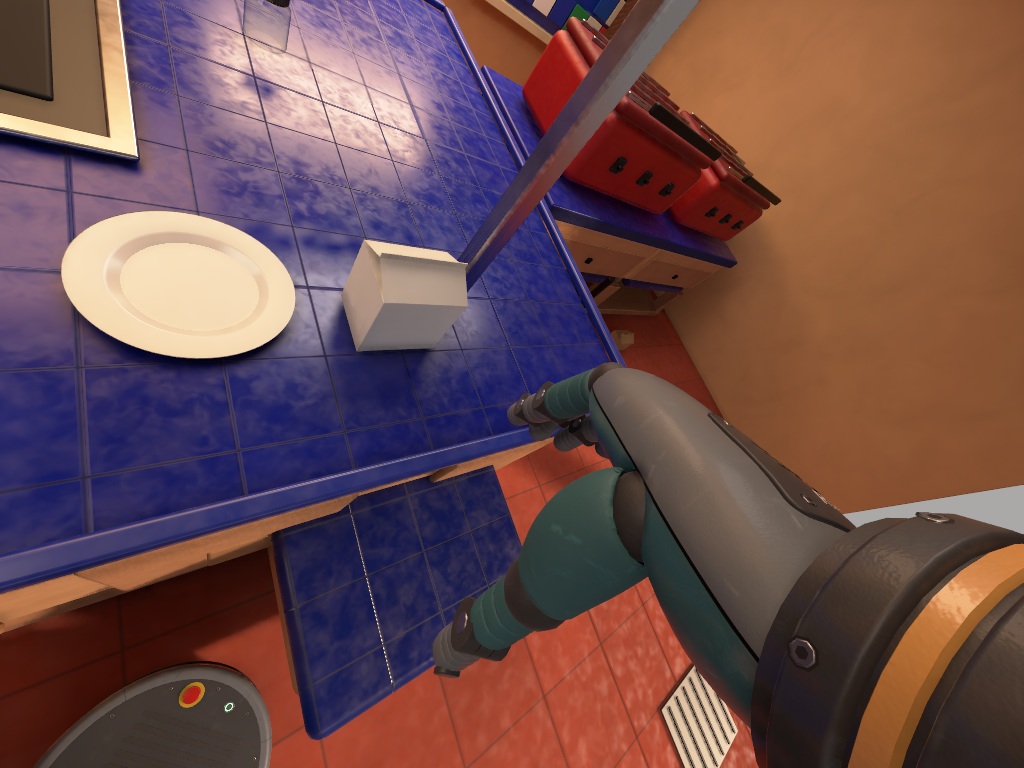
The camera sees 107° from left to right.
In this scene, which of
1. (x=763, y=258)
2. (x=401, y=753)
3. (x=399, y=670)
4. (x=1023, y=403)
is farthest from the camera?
(x=763, y=258)

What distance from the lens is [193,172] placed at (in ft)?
2.459

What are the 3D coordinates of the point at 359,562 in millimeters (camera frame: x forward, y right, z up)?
(962, -387, -453)

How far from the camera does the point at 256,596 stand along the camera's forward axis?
1215 millimetres

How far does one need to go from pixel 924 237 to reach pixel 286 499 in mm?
4021

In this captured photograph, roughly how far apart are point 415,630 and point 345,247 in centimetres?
96.0

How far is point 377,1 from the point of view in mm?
1502

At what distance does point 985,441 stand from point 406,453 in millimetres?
3833

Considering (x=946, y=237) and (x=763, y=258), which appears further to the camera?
(x=763, y=258)

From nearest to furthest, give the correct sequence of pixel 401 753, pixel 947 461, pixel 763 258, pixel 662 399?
pixel 662 399
pixel 401 753
pixel 947 461
pixel 763 258

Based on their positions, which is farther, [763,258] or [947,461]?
[763,258]

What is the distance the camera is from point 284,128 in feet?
3.067

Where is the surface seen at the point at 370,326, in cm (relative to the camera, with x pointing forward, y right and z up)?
(71.3, -26.6, 10.8)

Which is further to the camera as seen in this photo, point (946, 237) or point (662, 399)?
point (946, 237)

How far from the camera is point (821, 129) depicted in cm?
300.0

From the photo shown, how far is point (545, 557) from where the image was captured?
10.1cm

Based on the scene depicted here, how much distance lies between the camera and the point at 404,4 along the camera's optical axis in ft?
5.349

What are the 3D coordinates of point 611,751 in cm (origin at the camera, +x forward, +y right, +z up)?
(165.2, 43.3, -160.1)

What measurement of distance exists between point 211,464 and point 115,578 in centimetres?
40.4

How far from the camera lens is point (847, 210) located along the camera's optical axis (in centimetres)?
293.4

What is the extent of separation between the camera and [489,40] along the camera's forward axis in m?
3.592

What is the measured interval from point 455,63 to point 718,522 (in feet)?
7.083

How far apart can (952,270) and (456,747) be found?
3.986 metres
